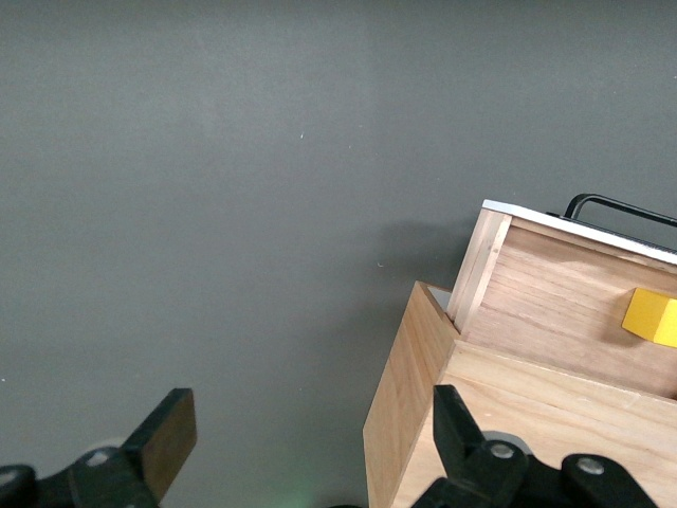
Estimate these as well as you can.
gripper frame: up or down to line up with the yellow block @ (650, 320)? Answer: down
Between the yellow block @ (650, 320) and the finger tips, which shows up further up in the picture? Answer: the yellow block @ (650, 320)
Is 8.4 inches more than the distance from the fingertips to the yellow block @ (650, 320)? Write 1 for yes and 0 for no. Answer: 0
